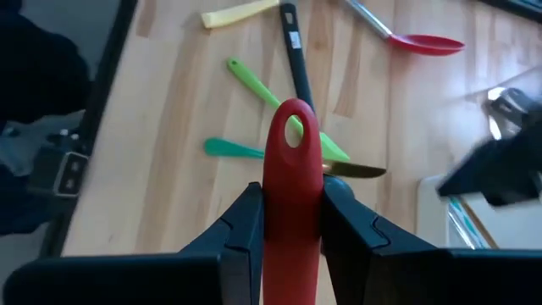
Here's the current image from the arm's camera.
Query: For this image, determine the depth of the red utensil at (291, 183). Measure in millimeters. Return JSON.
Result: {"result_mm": 94}
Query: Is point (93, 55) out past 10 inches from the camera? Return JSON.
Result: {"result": true}
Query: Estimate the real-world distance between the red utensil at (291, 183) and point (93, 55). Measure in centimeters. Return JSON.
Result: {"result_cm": 34.8}
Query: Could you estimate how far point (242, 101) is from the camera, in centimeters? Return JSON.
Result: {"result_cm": 36.4}
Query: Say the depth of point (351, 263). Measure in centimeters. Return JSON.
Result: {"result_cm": 7.4}
